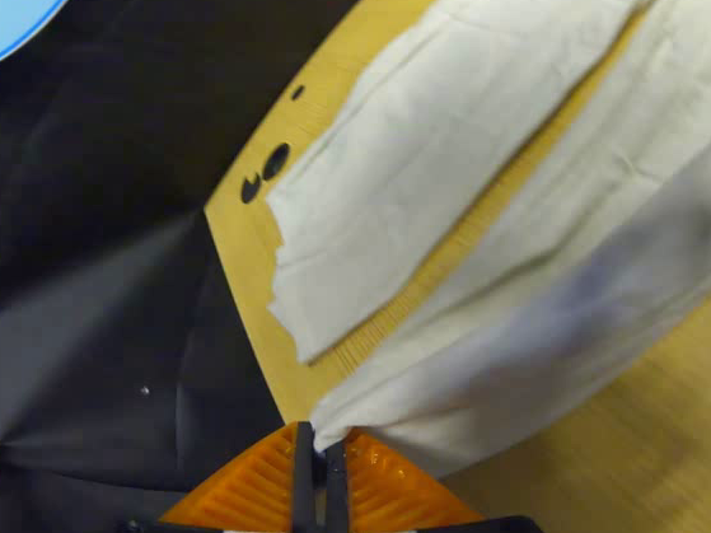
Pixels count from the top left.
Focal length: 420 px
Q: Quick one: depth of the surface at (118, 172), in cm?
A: 46.6 cm, roughly.
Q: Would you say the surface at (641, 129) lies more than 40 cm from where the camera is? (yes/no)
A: no
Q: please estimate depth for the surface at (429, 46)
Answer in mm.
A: Roughly 323 mm from the viewpoint.
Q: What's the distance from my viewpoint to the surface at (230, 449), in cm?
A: The depth is 52.7 cm.
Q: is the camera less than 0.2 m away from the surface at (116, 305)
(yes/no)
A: no
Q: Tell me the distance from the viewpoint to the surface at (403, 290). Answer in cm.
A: Depth: 27.4 cm.
